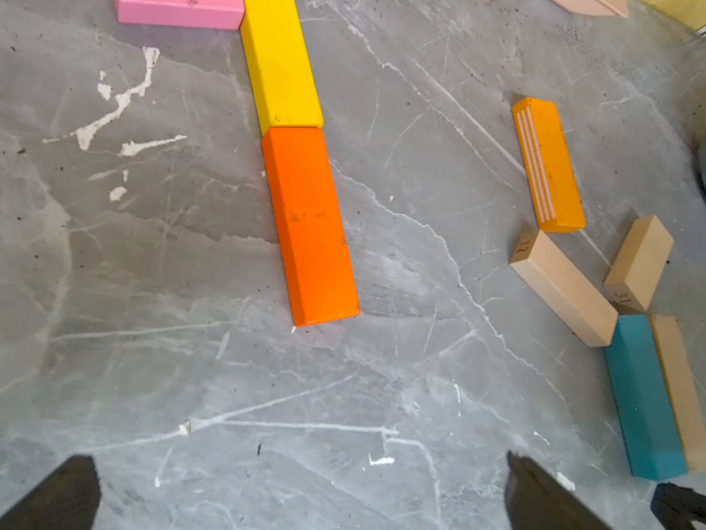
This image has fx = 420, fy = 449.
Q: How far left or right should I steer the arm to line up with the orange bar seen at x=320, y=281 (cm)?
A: right by 1.3
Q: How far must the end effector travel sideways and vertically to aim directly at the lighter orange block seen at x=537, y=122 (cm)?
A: right by 16.6 / up by 2.8
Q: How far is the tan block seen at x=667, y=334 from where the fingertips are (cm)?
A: 30.3
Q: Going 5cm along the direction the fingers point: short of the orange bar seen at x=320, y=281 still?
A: Yes
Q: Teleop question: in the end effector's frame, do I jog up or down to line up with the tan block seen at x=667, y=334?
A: down
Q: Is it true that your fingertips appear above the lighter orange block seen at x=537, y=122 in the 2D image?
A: No
